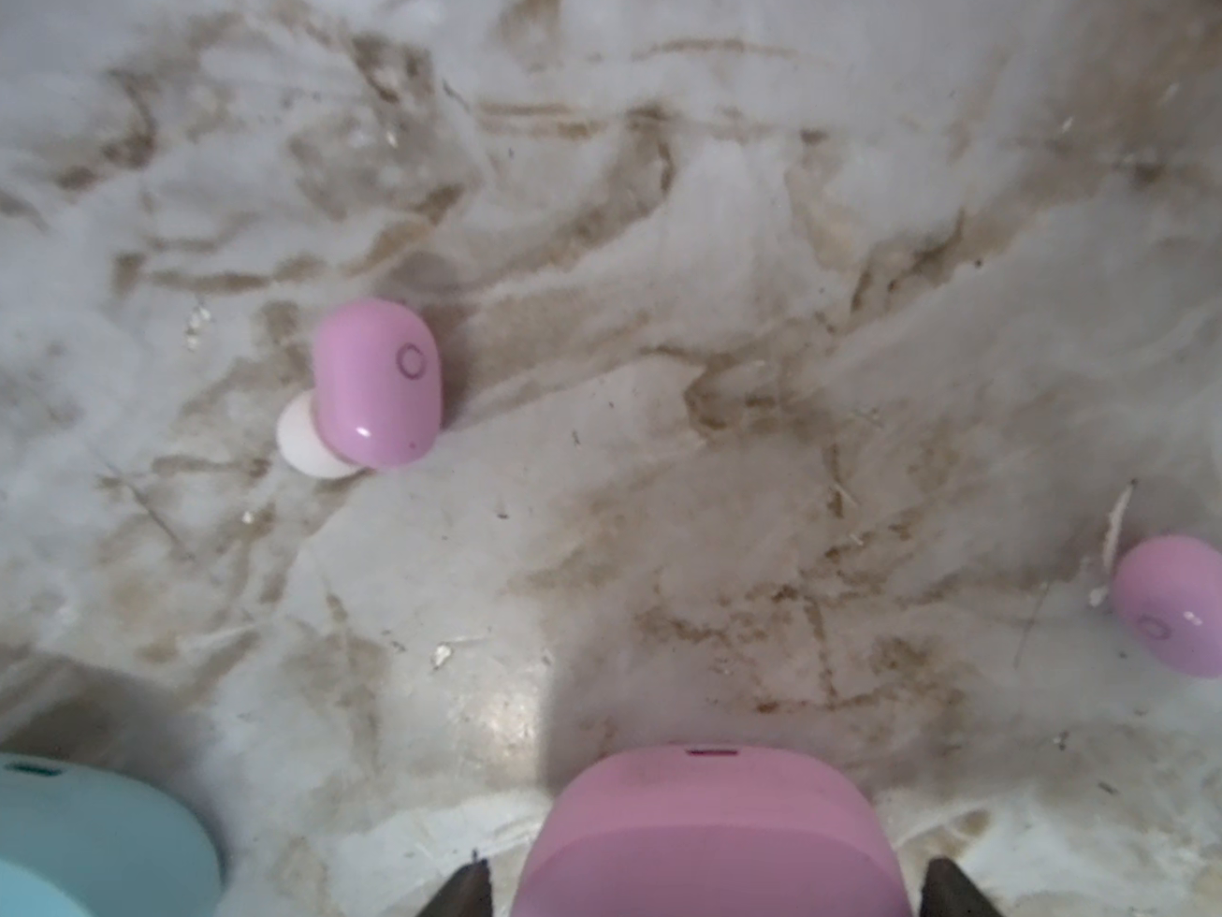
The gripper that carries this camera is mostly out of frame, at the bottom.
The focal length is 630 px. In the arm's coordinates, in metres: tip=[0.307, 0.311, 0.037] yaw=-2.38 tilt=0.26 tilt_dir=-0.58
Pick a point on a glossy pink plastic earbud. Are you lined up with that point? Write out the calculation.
Glossy pink plastic earbud: pixel (377, 381)
Spot straight below the gripper: (699, 897)
Error right in the image ≈ -0.043 m
Error up in the image ≈ 0.070 m
Image right, in the arm's axes = (cos(yaw), sin(yaw)) = (cos(-2.38), sin(-2.38)) = (-0.724, -0.690)
Image up, in the arm's axes = (-sin(yaw), cos(yaw)) = (0.690, -0.724)
Move = error right × image right + error up × image up = -0.043 × (-0.724, -0.690) + 0.070 × (0.690, -0.724) = (0.079, -0.021) m
Goal = tip + move = (0.307, 0.311) + (0.079, -0.021) = (0.386, 0.290) m
Distance to move = √(0.079² + (-0.021)²) = 0.082 m
Lined up (within 0.02 m)? 0.082 ≥ 0.02, so no
